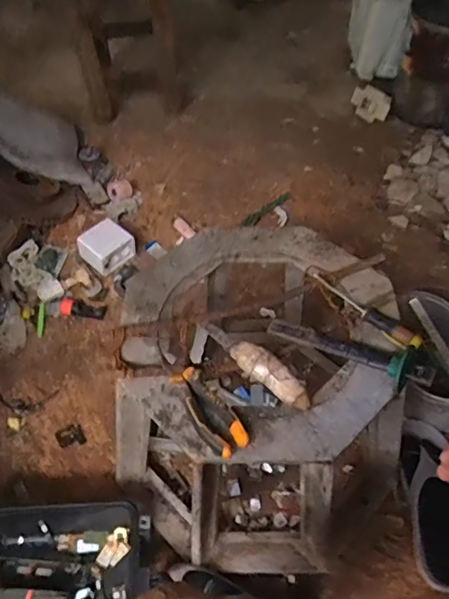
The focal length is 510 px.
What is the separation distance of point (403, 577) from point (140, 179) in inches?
47.12

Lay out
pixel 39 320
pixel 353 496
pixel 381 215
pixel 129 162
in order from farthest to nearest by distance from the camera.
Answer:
pixel 129 162
pixel 381 215
pixel 39 320
pixel 353 496

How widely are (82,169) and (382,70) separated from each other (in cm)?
113.4

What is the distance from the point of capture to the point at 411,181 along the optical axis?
4.927 feet

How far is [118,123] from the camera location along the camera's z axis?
1603 mm

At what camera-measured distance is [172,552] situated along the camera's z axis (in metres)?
0.87

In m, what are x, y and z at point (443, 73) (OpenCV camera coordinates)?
(0.699, -0.720, 1.643)

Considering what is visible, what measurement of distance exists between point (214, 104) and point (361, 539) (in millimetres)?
1400

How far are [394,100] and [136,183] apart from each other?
0.92m

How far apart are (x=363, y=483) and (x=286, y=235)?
466 mm

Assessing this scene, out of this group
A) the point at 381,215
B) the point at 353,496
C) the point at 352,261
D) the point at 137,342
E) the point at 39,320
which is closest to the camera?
the point at 137,342

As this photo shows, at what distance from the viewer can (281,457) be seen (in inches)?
23.69

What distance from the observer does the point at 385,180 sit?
5.117 ft

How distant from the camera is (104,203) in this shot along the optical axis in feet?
4.75

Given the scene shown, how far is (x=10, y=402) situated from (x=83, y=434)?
177 millimetres

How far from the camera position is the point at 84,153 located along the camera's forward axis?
1577mm

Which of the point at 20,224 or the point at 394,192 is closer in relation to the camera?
the point at 20,224

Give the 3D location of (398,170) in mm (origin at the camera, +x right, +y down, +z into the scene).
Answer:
(519, -385, 1532)

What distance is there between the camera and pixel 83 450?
990 mm

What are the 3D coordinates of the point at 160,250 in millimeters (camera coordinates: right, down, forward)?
(-167, -128, 1340)

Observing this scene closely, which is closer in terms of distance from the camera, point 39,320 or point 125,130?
point 39,320

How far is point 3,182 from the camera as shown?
131.7cm

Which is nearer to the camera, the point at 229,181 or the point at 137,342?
the point at 137,342
